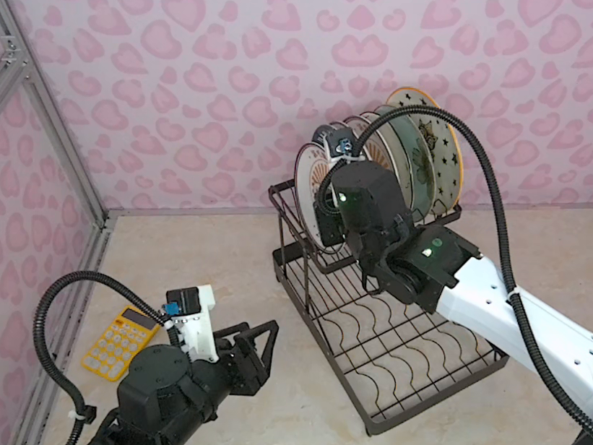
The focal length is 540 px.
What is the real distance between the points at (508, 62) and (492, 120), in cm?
12.5
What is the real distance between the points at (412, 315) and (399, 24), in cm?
52.3
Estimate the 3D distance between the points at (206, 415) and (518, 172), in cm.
88.4
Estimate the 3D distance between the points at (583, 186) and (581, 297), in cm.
29.5
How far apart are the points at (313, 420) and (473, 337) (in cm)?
33.0
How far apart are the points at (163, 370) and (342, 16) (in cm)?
69.7
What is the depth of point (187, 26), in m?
0.946
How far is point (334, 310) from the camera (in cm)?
103.3
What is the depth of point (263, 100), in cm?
105.4
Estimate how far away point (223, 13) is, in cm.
92.9
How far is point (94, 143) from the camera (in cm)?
112.8
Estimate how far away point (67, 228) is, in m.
1.149
